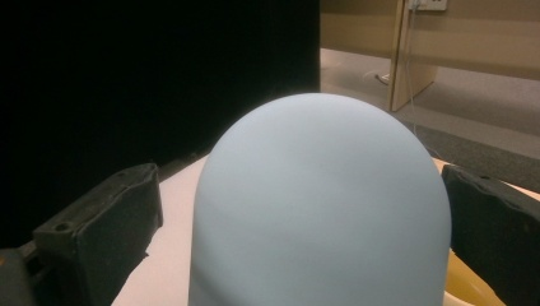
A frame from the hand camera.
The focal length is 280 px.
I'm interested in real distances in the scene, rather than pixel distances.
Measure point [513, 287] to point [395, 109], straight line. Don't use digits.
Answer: six feet
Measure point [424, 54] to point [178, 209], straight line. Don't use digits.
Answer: five feet
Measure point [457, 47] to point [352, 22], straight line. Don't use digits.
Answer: two feet
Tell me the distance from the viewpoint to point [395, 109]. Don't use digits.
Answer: six feet
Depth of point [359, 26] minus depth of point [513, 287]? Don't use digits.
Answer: five feet
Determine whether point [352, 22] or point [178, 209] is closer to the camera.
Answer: point [178, 209]
